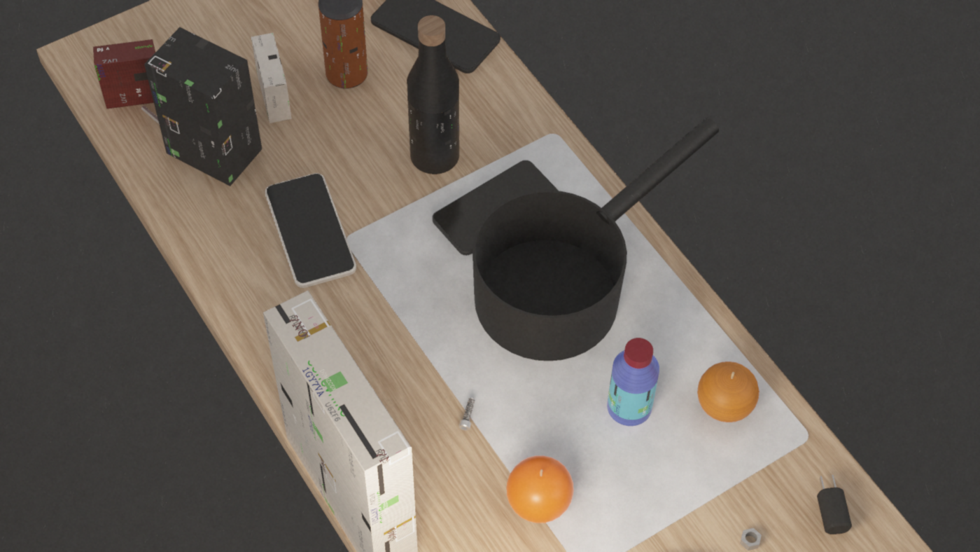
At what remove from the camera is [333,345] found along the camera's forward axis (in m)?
1.550

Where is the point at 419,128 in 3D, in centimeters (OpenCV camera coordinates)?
(-8.2, -17.2, 191.9)

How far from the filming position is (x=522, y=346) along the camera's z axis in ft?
5.984

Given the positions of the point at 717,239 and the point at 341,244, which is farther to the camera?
the point at 717,239

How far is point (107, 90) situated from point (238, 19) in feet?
0.687

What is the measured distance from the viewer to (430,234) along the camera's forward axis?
76.19 inches

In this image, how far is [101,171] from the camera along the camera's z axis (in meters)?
3.127

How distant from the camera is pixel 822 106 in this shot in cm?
323.6

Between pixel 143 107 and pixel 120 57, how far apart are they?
81 millimetres

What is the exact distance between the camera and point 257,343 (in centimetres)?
185.2

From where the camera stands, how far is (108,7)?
335.7 centimetres

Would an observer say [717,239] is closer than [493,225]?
No

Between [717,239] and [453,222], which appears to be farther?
[717,239]

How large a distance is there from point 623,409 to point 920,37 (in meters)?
1.840

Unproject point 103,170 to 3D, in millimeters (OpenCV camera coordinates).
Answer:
(-734, -200, 3128)

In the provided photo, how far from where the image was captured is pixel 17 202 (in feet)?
10.122

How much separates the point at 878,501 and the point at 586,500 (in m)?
0.311

